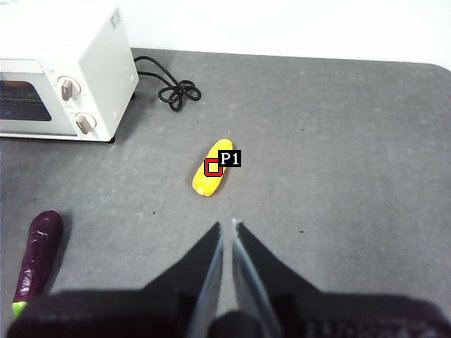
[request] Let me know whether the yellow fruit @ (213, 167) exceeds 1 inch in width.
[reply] yes
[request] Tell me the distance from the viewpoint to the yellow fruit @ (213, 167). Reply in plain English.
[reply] From the lens, the yellow fruit @ (213, 167) is about 21.7 inches away.
